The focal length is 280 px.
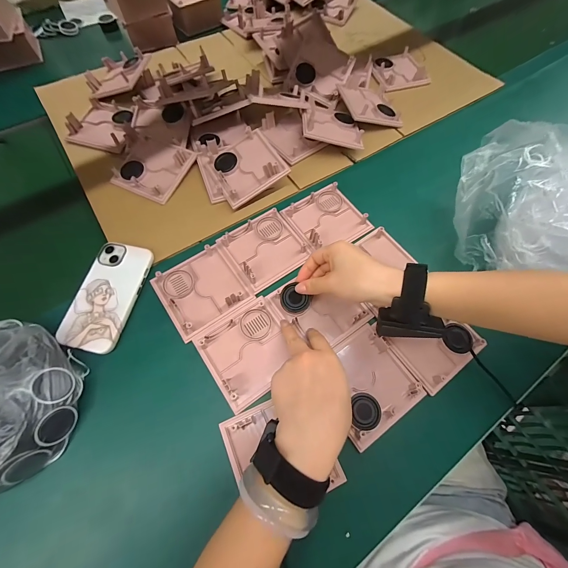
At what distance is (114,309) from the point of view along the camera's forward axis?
0.364 meters

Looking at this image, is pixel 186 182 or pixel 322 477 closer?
pixel 322 477

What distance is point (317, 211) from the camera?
0.442m

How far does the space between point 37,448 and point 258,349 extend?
248mm

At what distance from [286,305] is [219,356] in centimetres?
10.6

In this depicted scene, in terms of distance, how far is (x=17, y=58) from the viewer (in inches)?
23.23

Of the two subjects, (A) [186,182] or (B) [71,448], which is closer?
(B) [71,448]

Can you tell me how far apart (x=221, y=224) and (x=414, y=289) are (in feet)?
0.973

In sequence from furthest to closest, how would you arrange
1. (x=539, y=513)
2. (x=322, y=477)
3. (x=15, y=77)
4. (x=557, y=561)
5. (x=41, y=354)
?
(x=15, y=77), (x=539, y=513), (x=557, y=561), (x=41, y=354), (x=322, y=477)

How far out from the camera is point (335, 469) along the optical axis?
30.2 centimetres

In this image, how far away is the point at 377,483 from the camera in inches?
12.75

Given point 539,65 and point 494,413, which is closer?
point 494,413

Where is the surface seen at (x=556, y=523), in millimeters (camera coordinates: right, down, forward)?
(491, 430, 498)

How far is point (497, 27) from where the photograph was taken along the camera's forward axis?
109.7cm

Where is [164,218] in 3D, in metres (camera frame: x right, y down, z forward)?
(-0.189, -0.104, 0.438)

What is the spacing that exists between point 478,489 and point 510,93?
31.32 inches

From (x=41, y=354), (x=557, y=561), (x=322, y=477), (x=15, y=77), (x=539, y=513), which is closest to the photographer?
(x=322, y=477)

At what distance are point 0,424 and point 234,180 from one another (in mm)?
401

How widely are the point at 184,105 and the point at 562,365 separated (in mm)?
679

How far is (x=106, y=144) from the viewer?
497 millimetres

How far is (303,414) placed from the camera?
0.762ft

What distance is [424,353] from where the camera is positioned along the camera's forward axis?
1.170ft

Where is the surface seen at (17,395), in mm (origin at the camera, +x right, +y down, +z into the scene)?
(-270, 114, 281)
